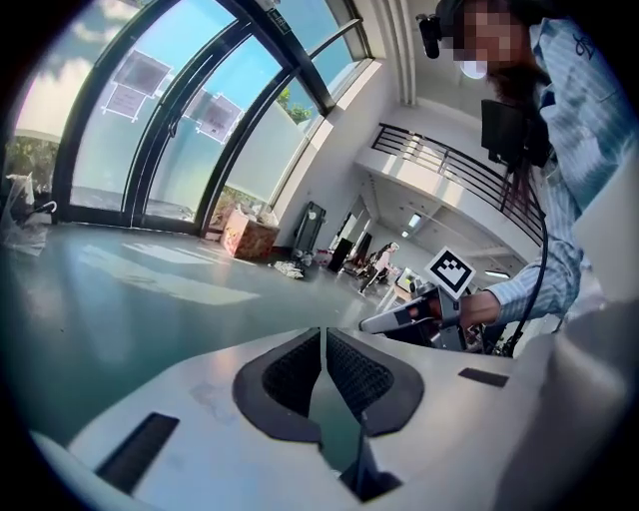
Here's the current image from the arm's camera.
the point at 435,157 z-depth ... 2.3 m
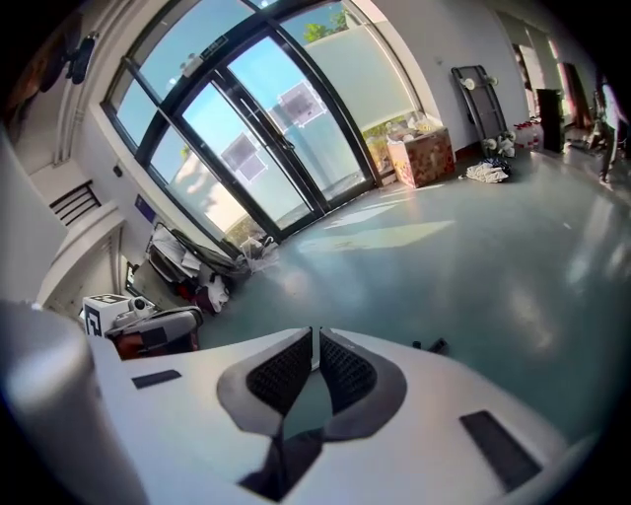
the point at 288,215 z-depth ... 2.0 m
